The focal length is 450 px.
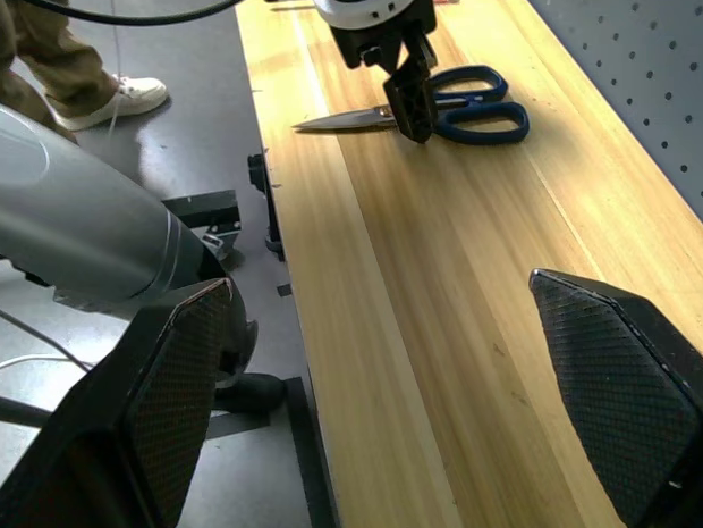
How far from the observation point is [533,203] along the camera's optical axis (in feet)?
1.048

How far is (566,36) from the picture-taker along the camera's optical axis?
425 millimetres

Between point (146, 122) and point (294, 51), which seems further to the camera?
point (146, 122)

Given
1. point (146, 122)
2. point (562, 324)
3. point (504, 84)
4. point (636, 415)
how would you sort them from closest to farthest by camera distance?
point (636, 415)
point (562, 324)
point (504, 84)
point (146, 122)

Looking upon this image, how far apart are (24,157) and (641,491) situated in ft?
1.028

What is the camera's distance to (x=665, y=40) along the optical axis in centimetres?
33.3

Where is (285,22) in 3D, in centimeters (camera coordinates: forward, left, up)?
(41.2, 6.2, 22.6)

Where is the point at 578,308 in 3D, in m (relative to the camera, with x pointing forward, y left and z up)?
(0.084, -0.043, -0.008)

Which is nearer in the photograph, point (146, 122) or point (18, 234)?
point (18, 234)

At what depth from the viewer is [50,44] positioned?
952 millimetres

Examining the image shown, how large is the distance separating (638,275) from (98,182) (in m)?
0.362

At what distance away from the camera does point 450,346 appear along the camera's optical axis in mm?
256

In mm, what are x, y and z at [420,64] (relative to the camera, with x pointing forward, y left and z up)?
(283, -44, 127)

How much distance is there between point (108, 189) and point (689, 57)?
418mm

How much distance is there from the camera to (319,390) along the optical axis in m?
0.236

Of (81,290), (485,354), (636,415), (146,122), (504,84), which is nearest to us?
(636,415)

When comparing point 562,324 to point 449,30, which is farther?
point 449,30

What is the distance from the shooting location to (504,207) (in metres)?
0.315

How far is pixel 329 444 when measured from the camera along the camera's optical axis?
22.2cm

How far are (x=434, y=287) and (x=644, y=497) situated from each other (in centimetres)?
20.9

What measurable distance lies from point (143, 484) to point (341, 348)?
7.51 inches

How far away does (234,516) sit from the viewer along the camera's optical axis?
2.543ft

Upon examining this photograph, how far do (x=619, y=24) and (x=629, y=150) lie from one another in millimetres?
106
